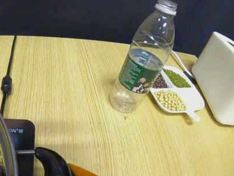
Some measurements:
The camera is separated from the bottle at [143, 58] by 26 centimeters.
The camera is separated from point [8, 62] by 32 centimeters.
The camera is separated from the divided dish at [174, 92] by 39 centimeters.
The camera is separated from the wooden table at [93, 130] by 28 centimeters.
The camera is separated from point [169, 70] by 47 centimeters.
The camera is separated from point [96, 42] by 50 centimeters.
